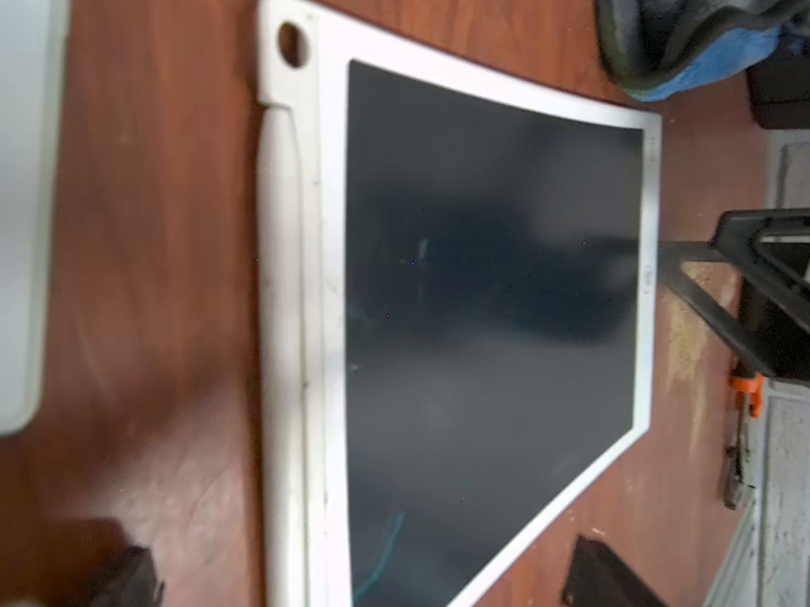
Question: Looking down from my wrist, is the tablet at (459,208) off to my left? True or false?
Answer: false

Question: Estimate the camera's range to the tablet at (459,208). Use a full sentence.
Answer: The depth of the tablet at (459,208) is 16 cm.

